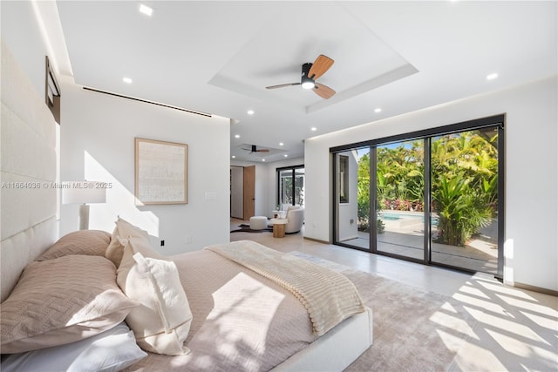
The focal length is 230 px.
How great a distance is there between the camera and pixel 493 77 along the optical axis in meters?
2.65

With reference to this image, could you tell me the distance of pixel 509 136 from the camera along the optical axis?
9.88 feet

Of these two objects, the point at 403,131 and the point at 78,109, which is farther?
the point at 403,131

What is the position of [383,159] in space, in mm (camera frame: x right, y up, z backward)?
(2060, 517, -4531)

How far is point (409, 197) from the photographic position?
4.13 meters

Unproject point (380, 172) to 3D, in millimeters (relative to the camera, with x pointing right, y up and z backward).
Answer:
(2021, 260, -4559)

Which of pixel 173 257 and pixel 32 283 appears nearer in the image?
pixel 32 283

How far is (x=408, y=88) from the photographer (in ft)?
9.53

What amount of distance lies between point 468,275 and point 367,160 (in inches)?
99.1

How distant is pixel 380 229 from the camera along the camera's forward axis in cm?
457

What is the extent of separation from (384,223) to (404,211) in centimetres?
47

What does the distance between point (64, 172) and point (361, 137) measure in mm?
4898

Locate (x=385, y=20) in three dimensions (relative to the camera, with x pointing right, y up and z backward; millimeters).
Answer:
(826, 1281, -1771)

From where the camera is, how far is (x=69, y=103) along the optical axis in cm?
303

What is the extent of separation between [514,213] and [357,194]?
2.46 meters

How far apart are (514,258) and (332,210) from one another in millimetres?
3053

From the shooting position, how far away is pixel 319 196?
5.62m

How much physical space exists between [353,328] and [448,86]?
3.02 meters

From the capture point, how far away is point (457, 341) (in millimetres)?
1890

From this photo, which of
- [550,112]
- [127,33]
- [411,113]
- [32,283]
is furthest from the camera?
[411,113]

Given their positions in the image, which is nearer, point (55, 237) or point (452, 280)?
point (55, 237)

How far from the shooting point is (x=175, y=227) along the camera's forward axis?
12.5 ft

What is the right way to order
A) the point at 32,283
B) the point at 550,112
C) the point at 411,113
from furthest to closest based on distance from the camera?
the point at 411,113 → the point at 550,112 → the point at 32,283
